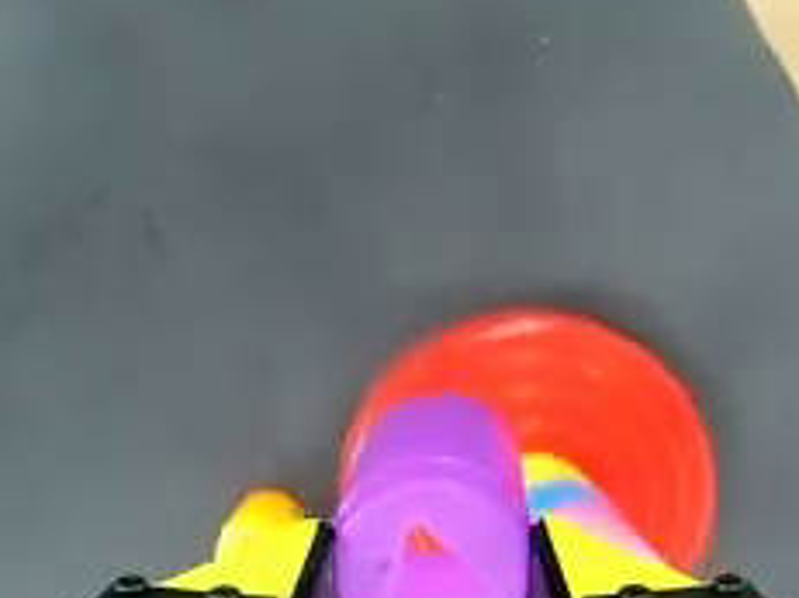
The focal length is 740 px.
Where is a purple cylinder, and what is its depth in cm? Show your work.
Position in the image: (434, 513)
Opposite edges: (337, 528), (527, 528)
Span in the image = 527 − 337 = 190 px
True span ≈ 2.9 cm
Distance = focal length × true span / span in the image = 740 × 2.9 / 190 = 11.3 cm
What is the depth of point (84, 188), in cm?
33.4
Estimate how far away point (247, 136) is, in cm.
34.0
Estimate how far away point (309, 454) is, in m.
0.327
